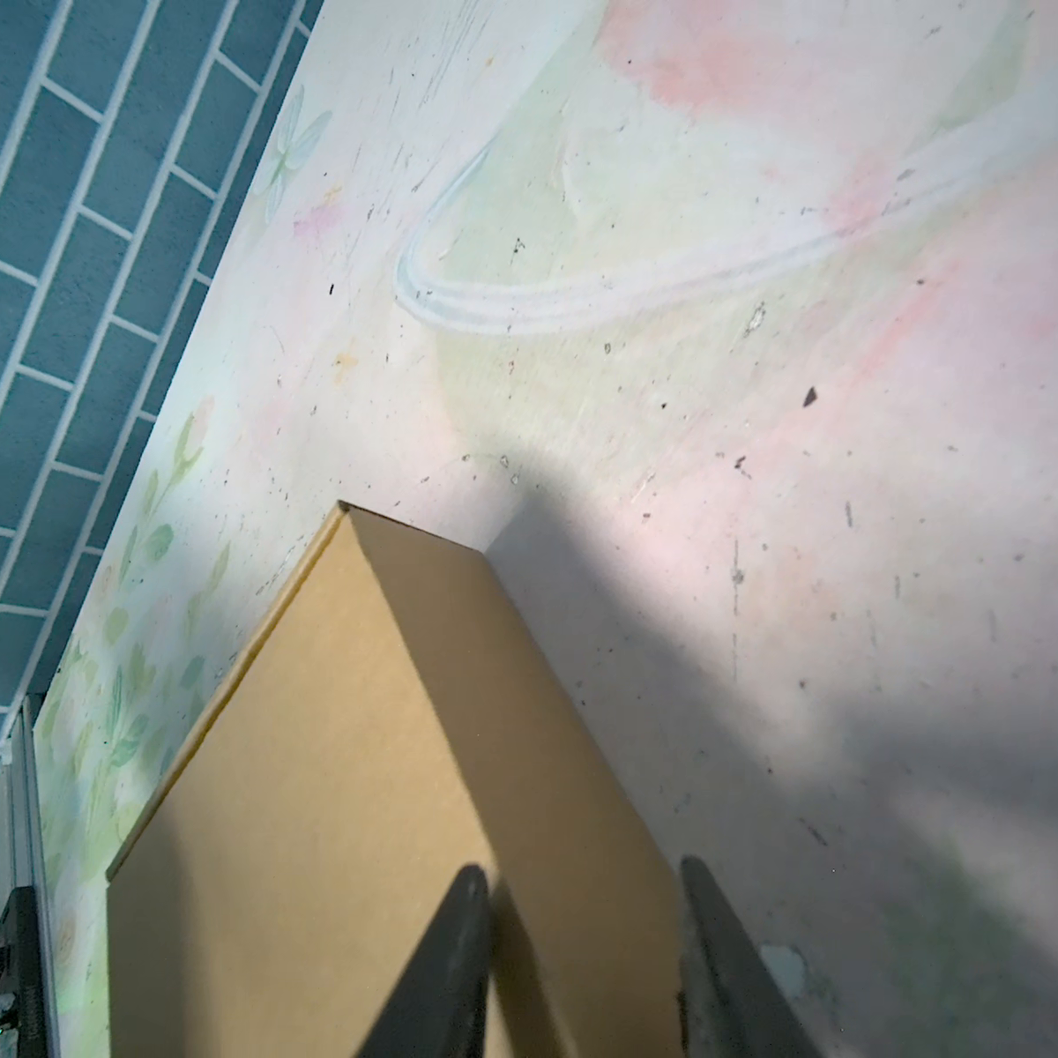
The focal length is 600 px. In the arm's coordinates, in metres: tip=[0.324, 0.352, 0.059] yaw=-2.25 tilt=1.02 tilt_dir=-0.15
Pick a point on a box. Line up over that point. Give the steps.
Box: pixel (336, 805)
Spot straight below the gripper: (568, 894)
Gap right in the picture ≈ -0.053 m
Gap up in the picture ≈ 0.012 m
Picture right, in the arm's axes = (cos(yaw), sin(yaw)) = (cos(-2.25), sin(-2.25)) = (-0.628, -0.778)
Picture up, in the arm's axes = (-sin(yaw), cos(yaw)) = (0.778, -0.628)
Move = gap right × picture right + gap up × picture up = -0.053 × (-0.628, -0.778) + 0.012 × (0.778, -0.628) = (0.043, 0.034) m
Target = tip + move = (0.324, 0.352) + (0.043, 0.034) = (0.367, 0.386) m
Distance to move = √(0.043² + 0.034²) = 0.055 m
Already lined up (within 0.02 m)? 0.055 ≥ 0.02, so no
